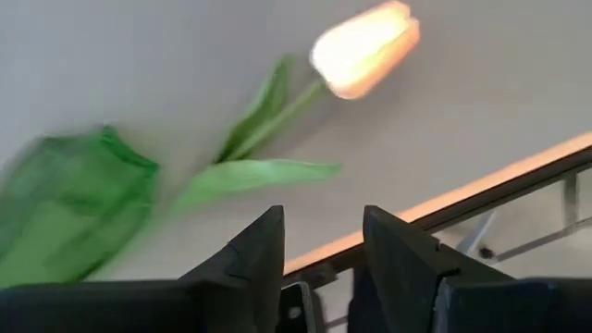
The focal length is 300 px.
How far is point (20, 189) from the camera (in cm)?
15.8
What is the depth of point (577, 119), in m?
0.193
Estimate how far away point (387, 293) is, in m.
0.084
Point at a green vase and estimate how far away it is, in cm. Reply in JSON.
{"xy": [68, 208], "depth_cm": 16.0}
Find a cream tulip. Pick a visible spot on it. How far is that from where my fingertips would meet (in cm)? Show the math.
Where the fingertips would meet: at (331, 218), depth ≈ 10.9 cm
Cream tulip: at (364, 48), depth ≈ 13.2 cm
Forward = object depth - fingertip depth = 13.2 - 10.9 = 2.3 cm
Right of the fingertips ≈ 1.7 cm
Down from the fingertips ≈ -7.1 cm
Total distance = √(forward² + right² + down²) = √(2.3² + 1.7² + (-7.1)²) = 7.7 cm
